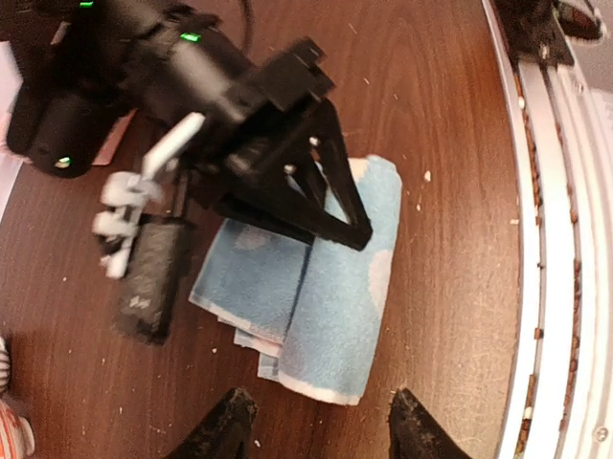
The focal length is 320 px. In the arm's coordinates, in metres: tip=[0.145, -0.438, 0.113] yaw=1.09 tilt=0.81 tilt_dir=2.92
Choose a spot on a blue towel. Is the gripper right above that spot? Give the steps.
Blue towel: at (305, 305)
Spot straight below the gripper: (351, 385)
Error right in the picture ≈ -0.024 m
Error up in the picture ≈ 0.043 m
Picture right, in the arm's axes = (cos(yaw), sin(yaw)) = (cos(1.09), sin(1.09)) = (0.462, 0.887)
Picture up, in the arm's axes = (-sin(yaw), cos(yaw)) = (-0.887, 0.462)
Move = error right × picture right + error up × picture up = -0.024 × (0.462, 0.887) + 0.043 × (-0.887, 0.462) = (-0.049, -0.001) m
Goal = tip + move = (0.145, -0.438) + (-0.049, -0.001) = (0.096, -0.439) m
Distance to move = √((-0.049)² + (-0.001)²) = 0.049 m
Lined up (within 0.02 m)? 0.049 ≥ 0.02, so no
